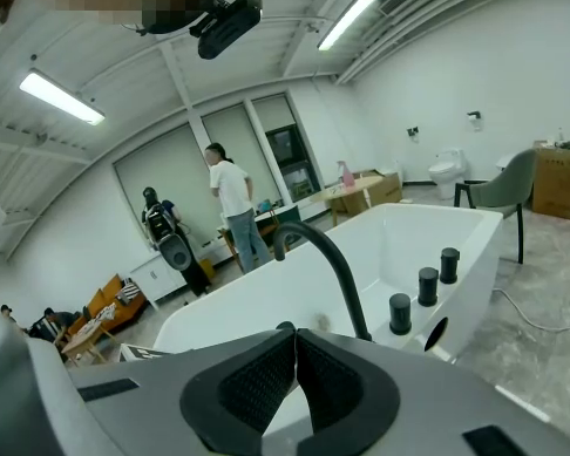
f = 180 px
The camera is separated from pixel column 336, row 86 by 2.995 m.
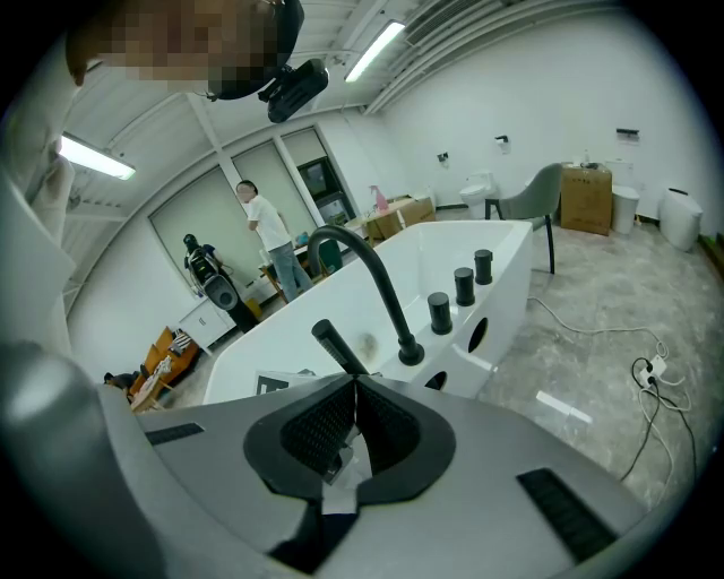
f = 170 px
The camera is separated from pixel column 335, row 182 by 2.861 m.
